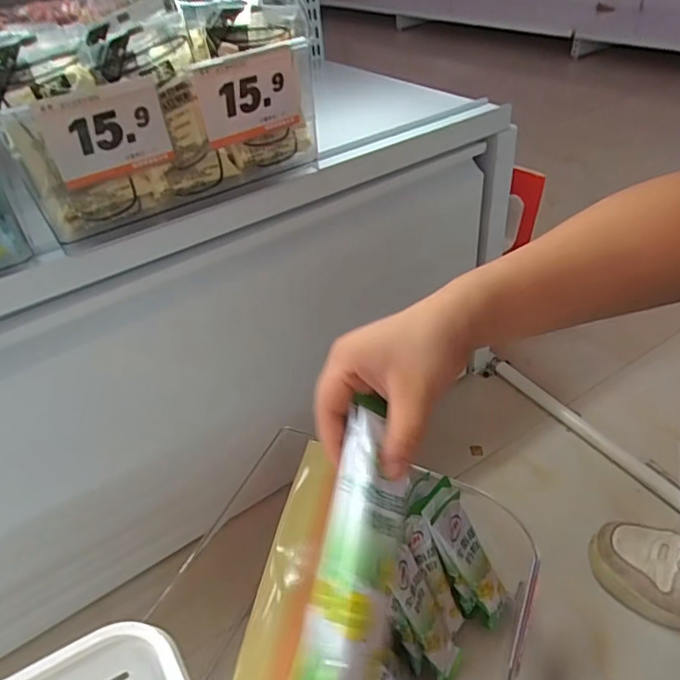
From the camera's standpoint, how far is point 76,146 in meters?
0.355

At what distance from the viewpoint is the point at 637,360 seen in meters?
0.733

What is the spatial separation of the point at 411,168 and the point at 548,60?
5.501ft

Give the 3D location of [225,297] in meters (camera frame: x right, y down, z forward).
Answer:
(-0.106, -0.039, 0.479)

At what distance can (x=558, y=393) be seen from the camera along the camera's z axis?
0.739m

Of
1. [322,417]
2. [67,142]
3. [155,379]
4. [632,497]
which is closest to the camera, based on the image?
[322,417]

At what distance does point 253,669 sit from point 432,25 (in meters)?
2.658

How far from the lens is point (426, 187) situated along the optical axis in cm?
55.5

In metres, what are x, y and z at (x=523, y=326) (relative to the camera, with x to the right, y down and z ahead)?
(0.117, -0.009, 0.329)

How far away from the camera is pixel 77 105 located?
34.4 centimetres

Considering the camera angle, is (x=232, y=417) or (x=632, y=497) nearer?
(x=232, y=417)

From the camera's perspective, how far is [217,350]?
51.0 cm

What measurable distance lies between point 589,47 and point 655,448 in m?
1.601

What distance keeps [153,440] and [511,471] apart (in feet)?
1.404

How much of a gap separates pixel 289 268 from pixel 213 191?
0.104 m

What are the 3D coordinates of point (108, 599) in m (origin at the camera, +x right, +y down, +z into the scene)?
(-0.257, 0.288, 0.573)

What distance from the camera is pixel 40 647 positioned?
0.552 m

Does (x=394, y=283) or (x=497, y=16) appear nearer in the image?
(x=394, y=283)

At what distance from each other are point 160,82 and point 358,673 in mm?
389

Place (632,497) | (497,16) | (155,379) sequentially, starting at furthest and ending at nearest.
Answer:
(497,16)
(632,497)
(155,379)

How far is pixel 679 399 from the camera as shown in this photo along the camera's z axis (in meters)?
0.716

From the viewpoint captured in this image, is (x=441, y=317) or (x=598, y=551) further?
(x=598, y=551)

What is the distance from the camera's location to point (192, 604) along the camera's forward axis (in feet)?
1.799
